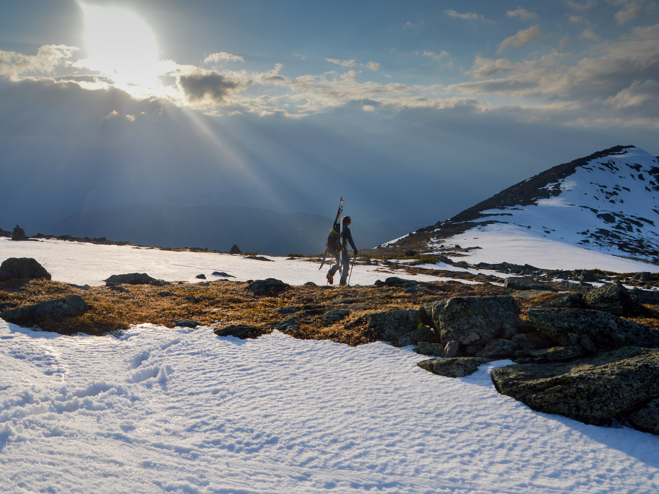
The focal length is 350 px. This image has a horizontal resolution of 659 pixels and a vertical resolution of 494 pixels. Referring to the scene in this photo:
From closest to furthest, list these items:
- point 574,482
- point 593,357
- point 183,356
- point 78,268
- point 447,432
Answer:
point 574,482
point 447,432
point 593,357
point 183,356
point 78,268

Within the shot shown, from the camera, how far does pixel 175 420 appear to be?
6.53 meters

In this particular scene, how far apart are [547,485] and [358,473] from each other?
9.36 feet

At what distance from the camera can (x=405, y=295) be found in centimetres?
1715

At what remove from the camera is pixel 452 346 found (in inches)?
376

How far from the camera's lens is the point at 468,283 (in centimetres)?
2561

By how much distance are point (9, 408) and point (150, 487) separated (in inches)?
138

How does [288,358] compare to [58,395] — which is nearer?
[58,395]

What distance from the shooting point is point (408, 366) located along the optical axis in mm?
9261

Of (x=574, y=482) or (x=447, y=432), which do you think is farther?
(x=447, y=432)

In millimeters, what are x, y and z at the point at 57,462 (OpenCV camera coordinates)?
(-3744, 2987, 4999)

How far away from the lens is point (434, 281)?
26.2m

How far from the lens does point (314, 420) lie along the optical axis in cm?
676

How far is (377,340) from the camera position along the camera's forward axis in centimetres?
1109

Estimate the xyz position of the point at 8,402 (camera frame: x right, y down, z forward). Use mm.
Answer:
(-5623, 2731, 6386)

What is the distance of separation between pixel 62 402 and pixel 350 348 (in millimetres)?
6915

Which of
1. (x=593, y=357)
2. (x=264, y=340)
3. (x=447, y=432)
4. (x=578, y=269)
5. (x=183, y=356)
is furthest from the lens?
(x=578, y=269)

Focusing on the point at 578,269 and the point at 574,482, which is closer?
the point at 574,482

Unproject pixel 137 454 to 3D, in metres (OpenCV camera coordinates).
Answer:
(-2.88, 3.13, 5.40)

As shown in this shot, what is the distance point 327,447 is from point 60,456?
389 centimetres

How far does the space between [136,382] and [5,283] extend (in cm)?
1100

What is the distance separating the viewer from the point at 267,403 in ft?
24.2

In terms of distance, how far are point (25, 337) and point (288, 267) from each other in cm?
2589
